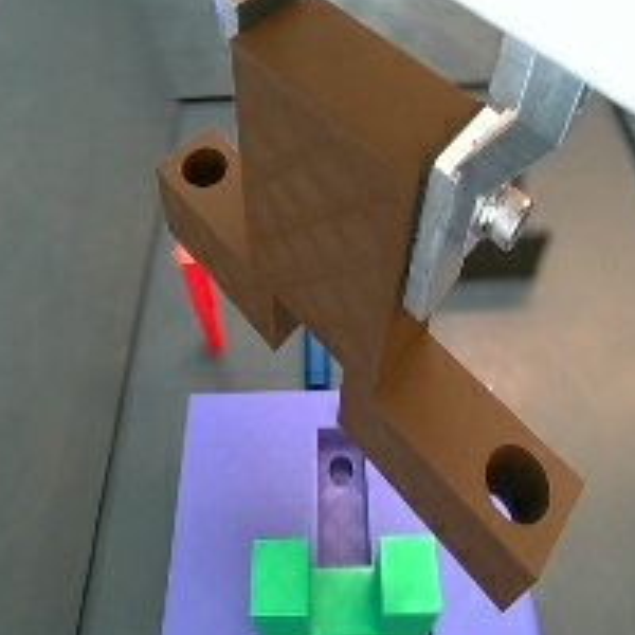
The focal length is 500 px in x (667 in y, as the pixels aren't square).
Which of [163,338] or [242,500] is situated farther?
[163,338]

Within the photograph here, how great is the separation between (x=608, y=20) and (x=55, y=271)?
447 millimetres

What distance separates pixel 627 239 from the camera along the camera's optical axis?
0.51 m

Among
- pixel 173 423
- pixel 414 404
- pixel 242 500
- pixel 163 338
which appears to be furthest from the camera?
pixel 163 338

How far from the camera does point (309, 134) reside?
13.0 cm

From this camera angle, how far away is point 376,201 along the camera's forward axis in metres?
0.12

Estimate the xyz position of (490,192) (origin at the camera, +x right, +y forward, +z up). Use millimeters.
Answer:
(38, 109, 21)

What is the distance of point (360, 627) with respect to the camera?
300mm

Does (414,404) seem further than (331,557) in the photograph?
No

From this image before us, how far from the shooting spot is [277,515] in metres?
0.34

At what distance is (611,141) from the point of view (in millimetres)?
571

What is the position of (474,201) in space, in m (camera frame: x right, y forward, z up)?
(0.036, 0.113, 0.020)

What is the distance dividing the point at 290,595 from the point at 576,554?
234mm

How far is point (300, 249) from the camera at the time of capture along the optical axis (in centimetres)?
16.1

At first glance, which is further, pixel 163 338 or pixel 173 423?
pixel 163 338

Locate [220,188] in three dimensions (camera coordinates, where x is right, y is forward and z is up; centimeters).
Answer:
(-4.2, 21.5, 4.2)

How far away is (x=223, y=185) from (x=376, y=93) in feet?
0.34

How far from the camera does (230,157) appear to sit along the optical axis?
8.83 inches

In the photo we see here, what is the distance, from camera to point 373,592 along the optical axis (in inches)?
12.13

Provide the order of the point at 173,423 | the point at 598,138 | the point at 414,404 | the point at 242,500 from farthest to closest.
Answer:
the point at 598,138, the point at 173,423, the point at 242,500, the point at 414,404

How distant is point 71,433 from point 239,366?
14.5cm

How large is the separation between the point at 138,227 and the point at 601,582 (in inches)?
18.56
